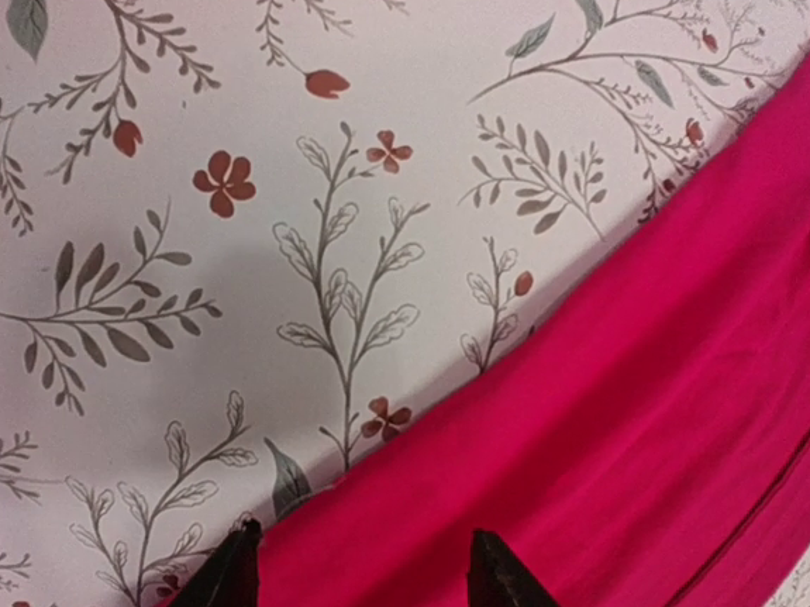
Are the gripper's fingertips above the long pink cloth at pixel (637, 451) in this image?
no
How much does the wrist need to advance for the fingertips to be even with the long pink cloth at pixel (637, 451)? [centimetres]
around 5.1 cm
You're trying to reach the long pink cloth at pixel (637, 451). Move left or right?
right
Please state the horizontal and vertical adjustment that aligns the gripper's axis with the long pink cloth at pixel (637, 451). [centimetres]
right by 9.9 cm / down by 2.3 cm
